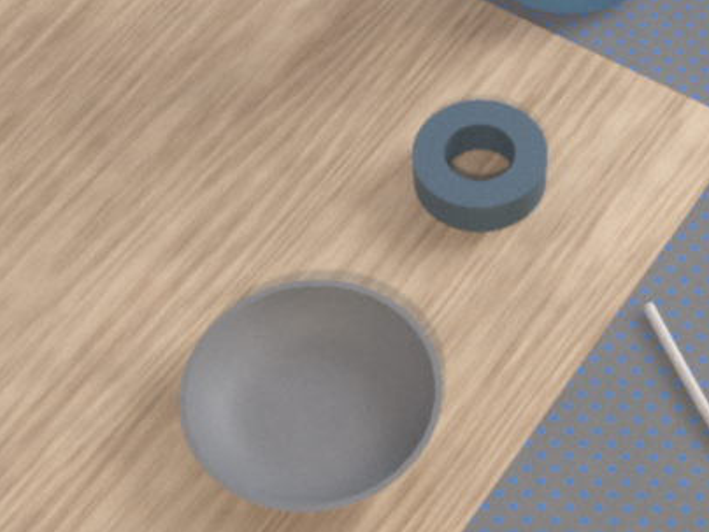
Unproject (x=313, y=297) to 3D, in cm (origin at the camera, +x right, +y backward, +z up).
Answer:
(-1.7, -67.1, -1.3)

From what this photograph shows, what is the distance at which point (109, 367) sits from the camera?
26.70 inches

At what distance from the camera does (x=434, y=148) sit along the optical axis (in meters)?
0.71

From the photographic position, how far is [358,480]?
2.070 feet

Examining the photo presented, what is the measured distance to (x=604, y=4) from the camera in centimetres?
76.6

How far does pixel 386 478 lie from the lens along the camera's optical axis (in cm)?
61.7

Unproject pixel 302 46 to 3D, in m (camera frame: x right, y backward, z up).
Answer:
(-0.025, -0.771, 0.107)

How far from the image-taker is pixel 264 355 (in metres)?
0.67

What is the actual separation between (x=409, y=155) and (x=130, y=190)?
0.13 m

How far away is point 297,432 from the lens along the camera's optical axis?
25.59 inches

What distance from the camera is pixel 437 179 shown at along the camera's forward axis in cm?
69.7

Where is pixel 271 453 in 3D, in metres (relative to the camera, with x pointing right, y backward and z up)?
(-0.034, -0.646, -0.076)

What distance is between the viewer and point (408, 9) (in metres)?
0.78

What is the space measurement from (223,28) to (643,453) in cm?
30.0
